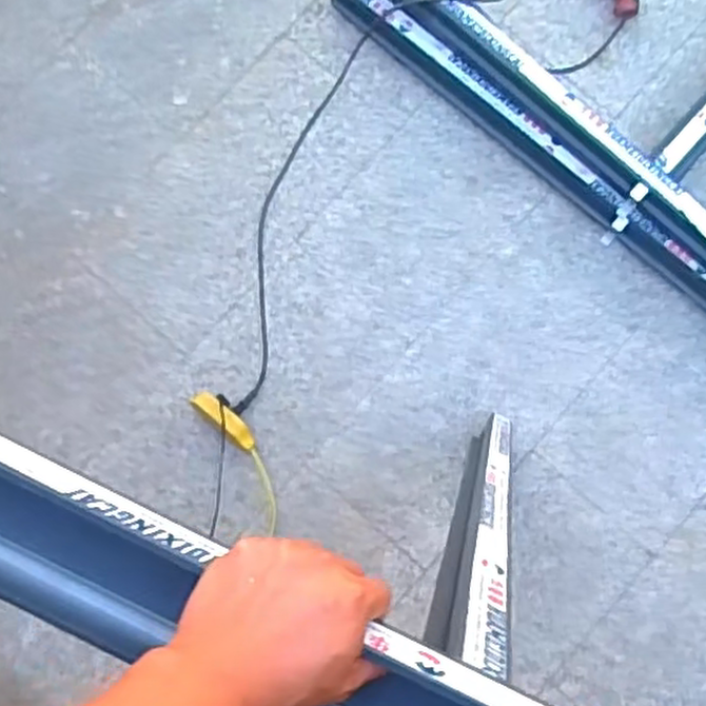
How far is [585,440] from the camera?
4.634ft

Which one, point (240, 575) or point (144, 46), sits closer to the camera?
point (240, 575)

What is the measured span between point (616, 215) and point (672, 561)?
0.64 m

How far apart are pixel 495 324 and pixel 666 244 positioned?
1.099ft

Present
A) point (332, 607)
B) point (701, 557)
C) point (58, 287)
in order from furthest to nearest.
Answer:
point (58, 287) → point (701, 557) → point (332, 607)

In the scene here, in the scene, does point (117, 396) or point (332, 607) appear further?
point (117, 396)

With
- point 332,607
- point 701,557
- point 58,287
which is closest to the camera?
point 332,607

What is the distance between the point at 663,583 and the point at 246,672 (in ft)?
3.78

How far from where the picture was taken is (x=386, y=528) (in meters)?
1.41

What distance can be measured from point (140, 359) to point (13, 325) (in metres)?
0.25

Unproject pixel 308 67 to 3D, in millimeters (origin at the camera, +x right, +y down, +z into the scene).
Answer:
(-85, -551, 1593)

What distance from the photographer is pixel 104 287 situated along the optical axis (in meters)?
1.51

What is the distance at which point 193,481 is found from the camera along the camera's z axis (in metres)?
1.44

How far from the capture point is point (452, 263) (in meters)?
1.50

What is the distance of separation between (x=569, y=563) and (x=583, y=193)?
0.69 m

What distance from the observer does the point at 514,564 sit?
135.8 centimetres

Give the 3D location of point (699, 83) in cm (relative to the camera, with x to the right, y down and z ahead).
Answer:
(69.4, -53.4, 158.1)

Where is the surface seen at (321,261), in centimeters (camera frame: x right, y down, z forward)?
(-5.7, -16.9, 150.5)

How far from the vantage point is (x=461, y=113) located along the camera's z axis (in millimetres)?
1562

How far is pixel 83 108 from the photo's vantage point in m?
1.60

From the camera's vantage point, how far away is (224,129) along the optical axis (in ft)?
5.16

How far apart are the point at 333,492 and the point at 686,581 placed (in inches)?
26.24

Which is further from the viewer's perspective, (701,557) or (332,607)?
(701,557)
